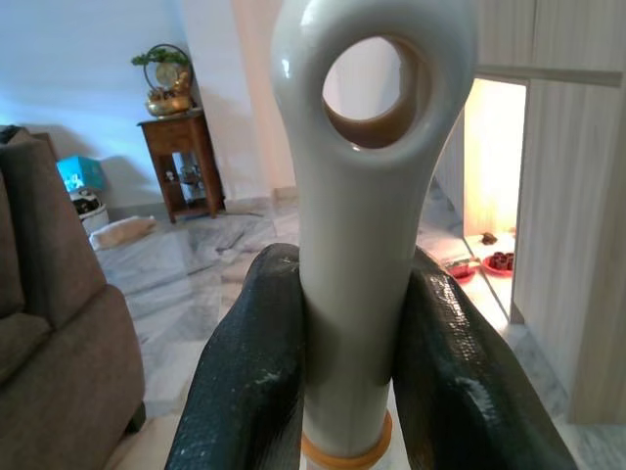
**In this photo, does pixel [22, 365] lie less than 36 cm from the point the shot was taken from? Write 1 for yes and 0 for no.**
0

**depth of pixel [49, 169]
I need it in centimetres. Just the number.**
82.5

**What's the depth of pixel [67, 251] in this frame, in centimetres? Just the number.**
83.9

